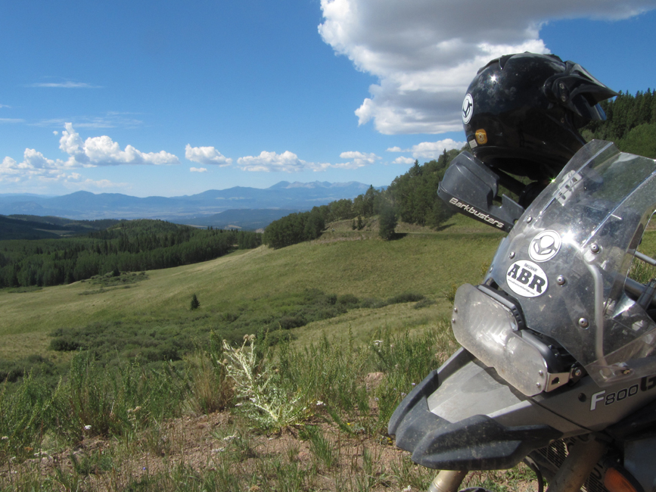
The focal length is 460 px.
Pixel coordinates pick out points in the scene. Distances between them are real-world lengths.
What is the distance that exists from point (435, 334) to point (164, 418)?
351 cm

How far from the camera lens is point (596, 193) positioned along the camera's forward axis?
4.74 ft

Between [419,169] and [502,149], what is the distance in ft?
225

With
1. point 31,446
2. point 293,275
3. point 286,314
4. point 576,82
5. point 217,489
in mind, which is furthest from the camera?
point 293,275

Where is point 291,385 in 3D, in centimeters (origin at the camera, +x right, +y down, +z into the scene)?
(-29, 114, 377)

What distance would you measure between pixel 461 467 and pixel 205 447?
93.6 inches

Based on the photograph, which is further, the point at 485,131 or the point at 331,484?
the point at 331,484

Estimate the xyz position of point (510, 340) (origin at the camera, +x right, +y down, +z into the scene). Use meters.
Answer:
(0.51, 0.27, 1.28)

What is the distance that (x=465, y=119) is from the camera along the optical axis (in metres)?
2.16

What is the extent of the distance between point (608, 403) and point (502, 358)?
13.1 inches

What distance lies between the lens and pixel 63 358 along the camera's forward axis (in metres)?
43.9

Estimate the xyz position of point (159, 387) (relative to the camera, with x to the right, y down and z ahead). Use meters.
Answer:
(-1.43, 1.20, 3.94)

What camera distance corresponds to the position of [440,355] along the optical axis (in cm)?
475

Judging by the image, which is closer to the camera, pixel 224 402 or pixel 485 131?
pixel 485 131

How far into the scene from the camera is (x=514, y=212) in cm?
176

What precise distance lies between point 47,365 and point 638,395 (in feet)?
120

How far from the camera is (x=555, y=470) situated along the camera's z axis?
5.23 feet

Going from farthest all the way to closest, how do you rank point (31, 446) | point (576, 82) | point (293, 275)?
point (293, 275) > point (31, 446) > point (576, 82)

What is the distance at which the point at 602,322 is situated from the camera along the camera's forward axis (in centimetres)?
121

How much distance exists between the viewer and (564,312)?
4.07 ft

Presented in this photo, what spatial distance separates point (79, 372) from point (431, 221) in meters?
63.6

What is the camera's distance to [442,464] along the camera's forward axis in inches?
47.5

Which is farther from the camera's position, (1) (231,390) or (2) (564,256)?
(1) (231,390)
